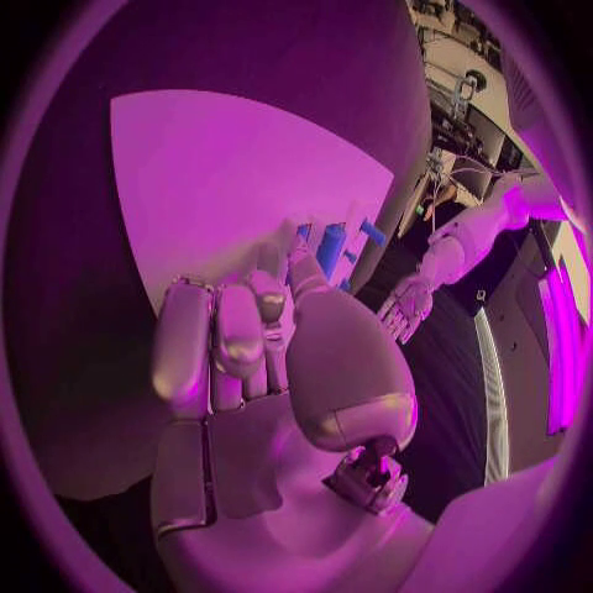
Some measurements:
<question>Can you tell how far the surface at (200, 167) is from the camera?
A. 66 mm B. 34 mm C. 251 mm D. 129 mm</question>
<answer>A</answer>
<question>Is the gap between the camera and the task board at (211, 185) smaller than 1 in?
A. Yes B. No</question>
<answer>B</answer>
